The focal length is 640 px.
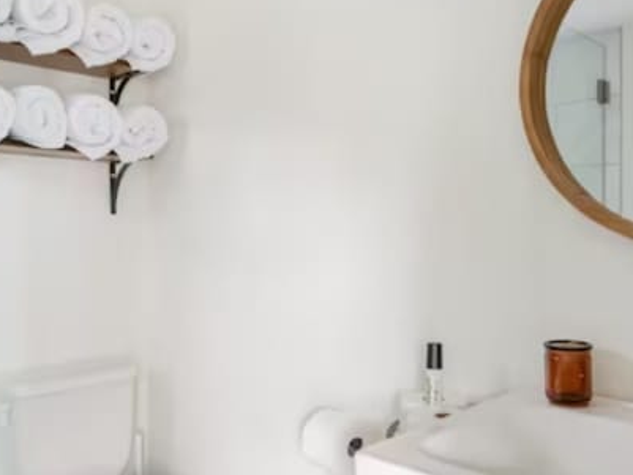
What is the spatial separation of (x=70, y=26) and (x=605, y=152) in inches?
57.6

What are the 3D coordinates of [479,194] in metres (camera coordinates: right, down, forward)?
(0.35, -0.09, 1.38)

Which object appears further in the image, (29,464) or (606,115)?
(29,464)

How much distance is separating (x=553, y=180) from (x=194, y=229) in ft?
4.04

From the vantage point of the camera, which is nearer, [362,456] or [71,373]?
[362,456]

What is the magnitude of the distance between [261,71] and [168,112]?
497mm

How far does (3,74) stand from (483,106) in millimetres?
1524

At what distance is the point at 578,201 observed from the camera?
3.92 ft

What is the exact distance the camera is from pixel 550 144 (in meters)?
1.24

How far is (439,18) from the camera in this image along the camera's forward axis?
1.45 metres

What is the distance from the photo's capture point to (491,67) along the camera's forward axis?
1.36 meters

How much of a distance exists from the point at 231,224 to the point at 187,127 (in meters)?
0.41

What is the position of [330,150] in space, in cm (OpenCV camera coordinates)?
(4, -23, 169)

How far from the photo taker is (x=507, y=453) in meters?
1.14

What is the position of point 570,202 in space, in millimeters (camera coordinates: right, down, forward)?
(484, -66, 1209)

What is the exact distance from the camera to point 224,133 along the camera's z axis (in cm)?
201

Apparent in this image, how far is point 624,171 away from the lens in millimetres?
1176

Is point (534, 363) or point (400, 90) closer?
point (534, 363)

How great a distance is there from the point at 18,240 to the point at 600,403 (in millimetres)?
1753

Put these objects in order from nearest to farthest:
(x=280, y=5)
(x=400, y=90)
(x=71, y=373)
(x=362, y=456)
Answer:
(x=362, y=456), (x=400, y=90), (x=280, y=5), (x=71, y=373)

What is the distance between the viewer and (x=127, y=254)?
231 cm

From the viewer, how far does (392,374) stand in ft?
5.09

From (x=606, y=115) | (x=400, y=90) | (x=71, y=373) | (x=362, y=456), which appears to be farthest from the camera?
(x=71, y=373)
